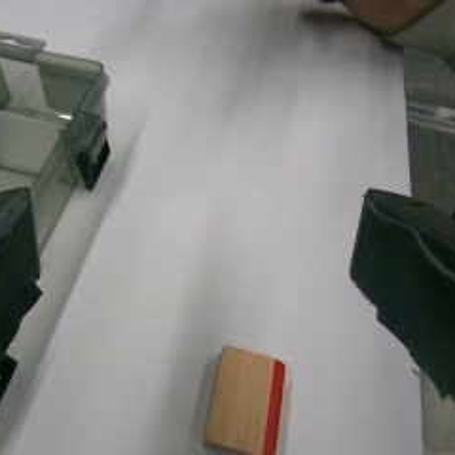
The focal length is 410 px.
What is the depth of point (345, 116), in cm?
25.9
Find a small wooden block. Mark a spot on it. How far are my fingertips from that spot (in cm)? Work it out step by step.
Where the fingertips would meet: pixel (186, 209), depth ≈ 10.8 cm
Small wooden block: pixel (247, 393), depth ≈ 15.2 cm
Forward = object depth − fingertip depth = 15.2 − 10.8 = 4.4 cm
Right of the fingertips ≈ 2.4 cm
Down from the fingertips ≈ 6.6 cm
Straight-line distance = √(forward² + right² + down²) = √(4.4² + 2.4² + 6.6²) = 8.3 cm
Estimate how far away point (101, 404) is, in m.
0.163
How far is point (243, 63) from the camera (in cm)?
28.2
